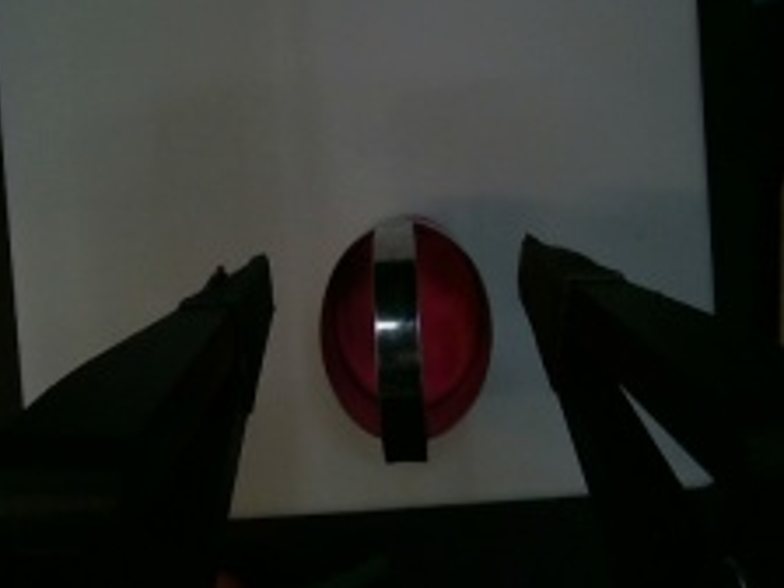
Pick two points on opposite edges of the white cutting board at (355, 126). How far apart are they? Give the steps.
Actual size ~ 24.7 cm
Endpoints: (4, 147), (696, 106)
Size in the image = sqrt((696 - 4)**2 + (147 - 106)**2) = 693 px
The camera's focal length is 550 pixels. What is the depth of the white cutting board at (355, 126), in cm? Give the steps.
Depth = focal length * actual size / size in the image = 550 * 24.7 / 693 = 19.6 cm
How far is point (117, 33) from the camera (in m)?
0.198
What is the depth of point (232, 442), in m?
0.117
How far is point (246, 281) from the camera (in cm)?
12.5
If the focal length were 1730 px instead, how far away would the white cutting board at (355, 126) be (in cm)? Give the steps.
Depth = focal length * actual size / size in the image = 1730 * 24.7 / 693 = 61.7 cm
